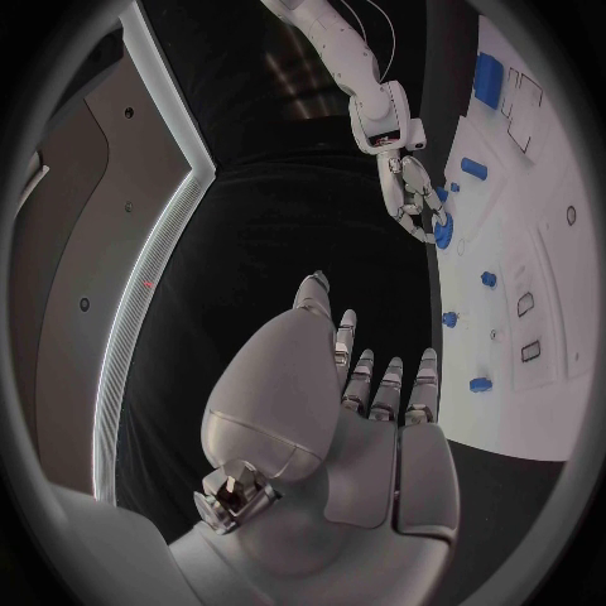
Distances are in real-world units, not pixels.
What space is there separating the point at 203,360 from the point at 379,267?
35.53 inches

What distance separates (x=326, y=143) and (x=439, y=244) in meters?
1.12

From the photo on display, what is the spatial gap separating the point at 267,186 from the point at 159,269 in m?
0.94

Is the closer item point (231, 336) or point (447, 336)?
point (447, 336)

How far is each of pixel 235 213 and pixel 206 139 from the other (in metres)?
0.80

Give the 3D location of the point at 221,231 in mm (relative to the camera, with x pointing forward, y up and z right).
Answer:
(1026, 384, -554)

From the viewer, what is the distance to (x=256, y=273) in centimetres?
84.7

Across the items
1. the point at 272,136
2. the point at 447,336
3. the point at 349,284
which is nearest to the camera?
the point at 447,336

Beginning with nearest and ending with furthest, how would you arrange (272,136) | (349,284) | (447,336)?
1. (447,336)
2. (349,284)
3. (272,136)

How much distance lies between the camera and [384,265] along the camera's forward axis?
739mm

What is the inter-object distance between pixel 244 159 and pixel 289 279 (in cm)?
113.6

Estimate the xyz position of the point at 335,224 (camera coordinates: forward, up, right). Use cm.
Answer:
(86.8, 33.9, 15.5)

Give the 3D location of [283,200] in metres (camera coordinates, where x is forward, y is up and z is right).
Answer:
(1.006, 0.524, -0.140)

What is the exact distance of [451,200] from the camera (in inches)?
8.85

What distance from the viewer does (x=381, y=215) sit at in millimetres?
842

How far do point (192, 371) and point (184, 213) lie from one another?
3.433 feet

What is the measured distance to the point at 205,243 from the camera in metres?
1.03

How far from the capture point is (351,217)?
865 millimetres

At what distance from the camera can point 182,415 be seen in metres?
0.66

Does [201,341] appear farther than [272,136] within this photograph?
No

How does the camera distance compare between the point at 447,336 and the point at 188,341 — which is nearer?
the point at 447,336

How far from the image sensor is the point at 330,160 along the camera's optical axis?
1.07m

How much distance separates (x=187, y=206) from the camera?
3.765 ft
